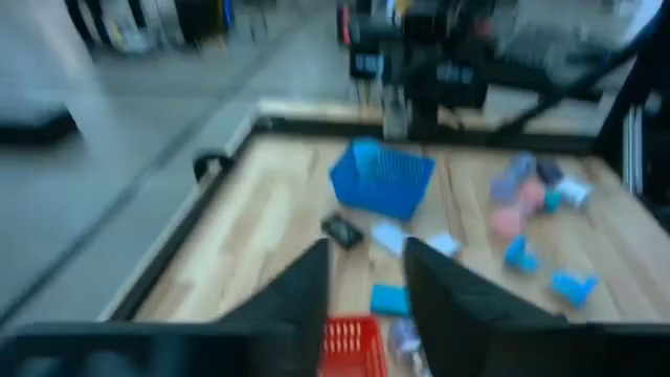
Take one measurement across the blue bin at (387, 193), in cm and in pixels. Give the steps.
True span ≈ 15.2 cm
Edges: (333, 167), (424, 191)
Span in the image = √((424 - 333)² + (191 - 167)²) = 94 px
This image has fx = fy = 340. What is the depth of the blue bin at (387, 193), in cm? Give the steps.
Depth = focal length × true span / span in the image = 340 × 15.2 / 94 = 55.0 cm
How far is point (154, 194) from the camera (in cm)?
196.2
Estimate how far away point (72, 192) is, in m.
1.983
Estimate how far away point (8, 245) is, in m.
1.659
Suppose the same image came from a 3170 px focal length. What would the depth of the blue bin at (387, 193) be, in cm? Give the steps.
Depth = focal length × true span / span in the image = 3170 × 15.2 / 94 = 512.6 cm
